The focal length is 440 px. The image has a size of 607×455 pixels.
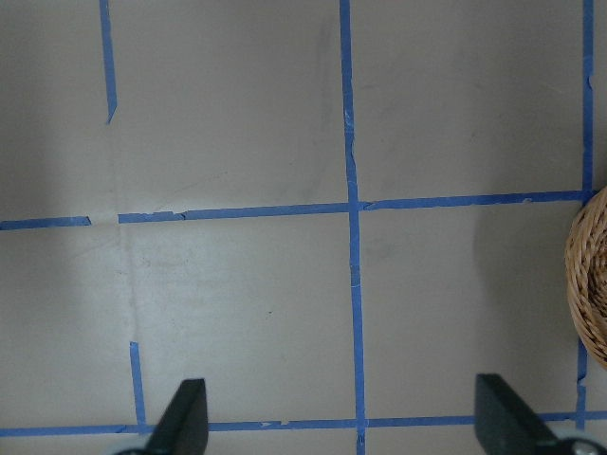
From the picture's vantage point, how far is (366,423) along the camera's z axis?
48.2cm

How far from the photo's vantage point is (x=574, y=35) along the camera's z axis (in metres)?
0.427

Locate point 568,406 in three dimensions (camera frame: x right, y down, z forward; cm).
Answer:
(28.2, 19.2, 47.0)

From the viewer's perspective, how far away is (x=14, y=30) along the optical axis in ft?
1.476

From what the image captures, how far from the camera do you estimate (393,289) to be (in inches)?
18.24

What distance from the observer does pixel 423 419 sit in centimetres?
47.8

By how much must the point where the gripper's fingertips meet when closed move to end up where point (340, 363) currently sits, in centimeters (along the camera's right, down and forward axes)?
(2.5, 8.9, 31.5)

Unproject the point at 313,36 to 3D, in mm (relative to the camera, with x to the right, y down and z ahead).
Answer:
(8, -190, 437)

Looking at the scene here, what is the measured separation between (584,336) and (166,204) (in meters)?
0.420

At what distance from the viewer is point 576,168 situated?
0.441 meters

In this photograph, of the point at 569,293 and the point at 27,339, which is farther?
the point at 27,339

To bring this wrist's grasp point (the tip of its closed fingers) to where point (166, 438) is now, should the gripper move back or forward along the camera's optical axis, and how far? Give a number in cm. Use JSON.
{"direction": "back", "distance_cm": 4.9}

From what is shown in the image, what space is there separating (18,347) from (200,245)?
241mm

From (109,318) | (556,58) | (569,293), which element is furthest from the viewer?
(109,318)

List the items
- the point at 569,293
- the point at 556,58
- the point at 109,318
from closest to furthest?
1. the point at 569,293
2. the point at 556,58
3. the point at 109,318

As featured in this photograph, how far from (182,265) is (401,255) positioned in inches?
9.11

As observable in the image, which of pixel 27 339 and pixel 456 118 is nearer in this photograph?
pixel 456 118

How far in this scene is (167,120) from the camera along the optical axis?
454mm

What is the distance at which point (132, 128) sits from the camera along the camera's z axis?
0.456 m

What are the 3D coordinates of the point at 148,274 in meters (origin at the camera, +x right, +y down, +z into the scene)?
(-0.168, 0.050, 0.473)

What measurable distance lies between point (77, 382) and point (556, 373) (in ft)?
1.713

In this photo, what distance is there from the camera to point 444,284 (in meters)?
0.460

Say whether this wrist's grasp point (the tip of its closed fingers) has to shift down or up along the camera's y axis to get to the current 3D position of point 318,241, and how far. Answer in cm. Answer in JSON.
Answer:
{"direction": "up", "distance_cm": 4.3}

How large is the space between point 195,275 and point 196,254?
23 millimetres

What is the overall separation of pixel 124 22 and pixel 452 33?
0.327 m

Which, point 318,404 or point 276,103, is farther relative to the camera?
point 318,404

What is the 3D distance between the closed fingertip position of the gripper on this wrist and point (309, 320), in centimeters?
31.4
